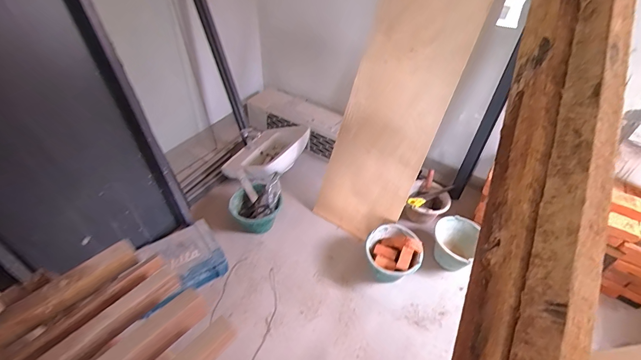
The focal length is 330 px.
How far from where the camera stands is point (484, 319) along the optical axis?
0.971 feet

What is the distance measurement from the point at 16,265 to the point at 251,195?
1007mm

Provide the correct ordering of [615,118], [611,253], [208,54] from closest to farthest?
1. [615,118]
2. [611,253]
3. [208,54]

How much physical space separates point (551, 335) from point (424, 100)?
4.648ft

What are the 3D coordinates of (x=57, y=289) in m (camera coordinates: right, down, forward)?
(-0.510, 0.213, 0.637)

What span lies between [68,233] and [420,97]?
5.486 ft

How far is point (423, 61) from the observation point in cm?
148.7

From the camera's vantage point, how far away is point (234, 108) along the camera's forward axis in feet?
7.86

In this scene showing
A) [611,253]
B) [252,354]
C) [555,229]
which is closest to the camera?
[555,229]

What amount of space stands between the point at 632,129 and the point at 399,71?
112.7 centimetres

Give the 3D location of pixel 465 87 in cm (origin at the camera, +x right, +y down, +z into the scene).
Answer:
(93.3, -59.7, 210.5)

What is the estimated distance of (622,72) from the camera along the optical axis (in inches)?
13.05

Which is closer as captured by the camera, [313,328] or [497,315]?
[497,315]

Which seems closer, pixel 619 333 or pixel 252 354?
pixel 252 354

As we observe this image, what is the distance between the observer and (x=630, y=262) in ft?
4.85

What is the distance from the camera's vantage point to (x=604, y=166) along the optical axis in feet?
0.96

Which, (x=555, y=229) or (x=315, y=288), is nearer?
(x=555, y=229)

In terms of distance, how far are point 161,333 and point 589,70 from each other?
2.391 feet

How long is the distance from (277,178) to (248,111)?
936 mm

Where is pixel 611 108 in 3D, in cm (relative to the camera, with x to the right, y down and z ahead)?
(27.6, -6.8, 31.2)

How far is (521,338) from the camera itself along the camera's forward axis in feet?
0.87

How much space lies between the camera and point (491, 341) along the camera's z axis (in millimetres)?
282

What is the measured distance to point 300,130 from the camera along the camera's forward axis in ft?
7.46
